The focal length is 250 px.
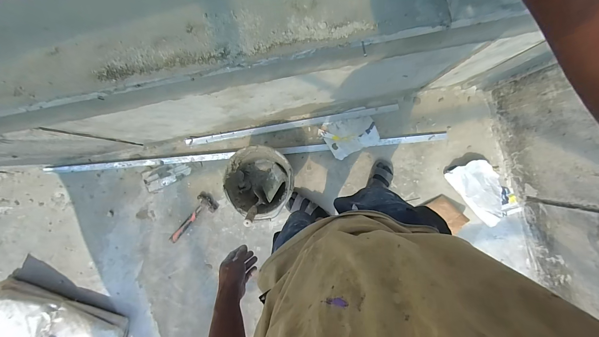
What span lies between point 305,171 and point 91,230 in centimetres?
104.3

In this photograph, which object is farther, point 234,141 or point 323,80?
point 234,141

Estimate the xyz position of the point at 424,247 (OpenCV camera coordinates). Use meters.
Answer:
(0.161, 0.101, 0.326)

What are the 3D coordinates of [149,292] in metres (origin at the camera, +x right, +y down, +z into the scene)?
(-0.705, 0.582, 1.196)

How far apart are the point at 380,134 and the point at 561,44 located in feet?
3.38

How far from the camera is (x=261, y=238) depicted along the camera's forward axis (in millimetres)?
1211

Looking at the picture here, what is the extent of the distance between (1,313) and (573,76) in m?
1.86

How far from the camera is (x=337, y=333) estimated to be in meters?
0.22

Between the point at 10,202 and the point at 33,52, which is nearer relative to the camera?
the point at 33,52

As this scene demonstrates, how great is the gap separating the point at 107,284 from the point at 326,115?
131.8 centimetres

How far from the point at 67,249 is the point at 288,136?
117.1cm

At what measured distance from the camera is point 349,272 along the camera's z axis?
277mm

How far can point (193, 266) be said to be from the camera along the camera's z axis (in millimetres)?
1241

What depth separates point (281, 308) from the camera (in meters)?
0.31

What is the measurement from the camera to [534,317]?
0.19m

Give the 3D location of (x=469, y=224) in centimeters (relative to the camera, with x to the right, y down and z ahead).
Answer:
(78.8, 26.0, 118.0)

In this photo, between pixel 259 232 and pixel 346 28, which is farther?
pixel 259 232

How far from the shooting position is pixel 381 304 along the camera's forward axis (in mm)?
225

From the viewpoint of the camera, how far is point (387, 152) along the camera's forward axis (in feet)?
4.02

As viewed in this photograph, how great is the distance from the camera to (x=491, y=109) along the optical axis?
46.45 inches

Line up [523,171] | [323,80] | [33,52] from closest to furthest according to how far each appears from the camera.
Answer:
[33,52] < [323,80] < [523,171]

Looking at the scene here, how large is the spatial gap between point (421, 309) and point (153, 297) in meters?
1.38

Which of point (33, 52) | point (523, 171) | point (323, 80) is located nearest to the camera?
point (33, 52)
